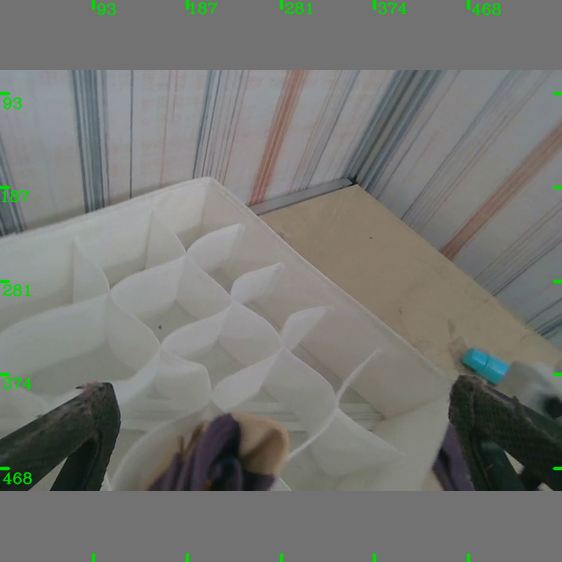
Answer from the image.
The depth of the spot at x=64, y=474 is 7.7 cm.
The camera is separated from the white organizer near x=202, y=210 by 39.5 cm.
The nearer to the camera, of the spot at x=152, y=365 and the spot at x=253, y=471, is the spot at x=253, y=471.
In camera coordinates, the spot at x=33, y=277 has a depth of 27.2 cm.
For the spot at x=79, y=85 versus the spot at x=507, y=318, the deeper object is the spot at x=507, y=318.
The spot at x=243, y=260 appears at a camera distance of 38.2 cm.
